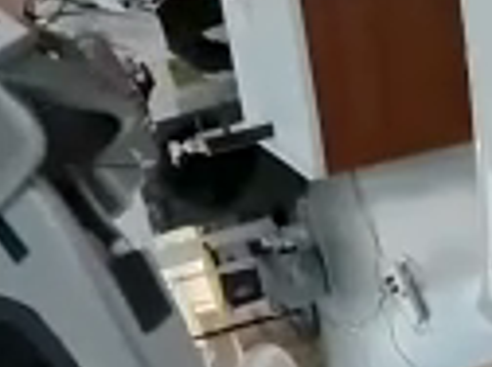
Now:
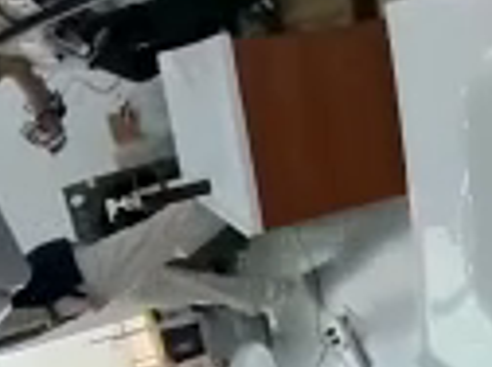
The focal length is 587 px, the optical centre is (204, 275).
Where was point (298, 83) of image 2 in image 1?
[364, 27]
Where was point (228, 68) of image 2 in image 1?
[293, 11]
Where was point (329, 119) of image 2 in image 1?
[395, 64]
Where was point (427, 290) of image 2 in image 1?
[489, 239]
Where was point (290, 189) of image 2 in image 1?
[355, 133]
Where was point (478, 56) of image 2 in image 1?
out of view
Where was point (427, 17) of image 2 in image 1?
out of view
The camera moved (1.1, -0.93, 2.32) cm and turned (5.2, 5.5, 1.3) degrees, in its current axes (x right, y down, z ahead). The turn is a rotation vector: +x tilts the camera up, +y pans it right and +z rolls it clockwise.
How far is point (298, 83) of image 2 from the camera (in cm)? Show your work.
In image 1: (364, 27)
Lens distortion: too large to triangulate
Depth ≈ 113.4 cm
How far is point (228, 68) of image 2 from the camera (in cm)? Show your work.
In image 1: (293, 11)
Lens distortion: too large to triangulate
Depth ≈ 108.5 cm
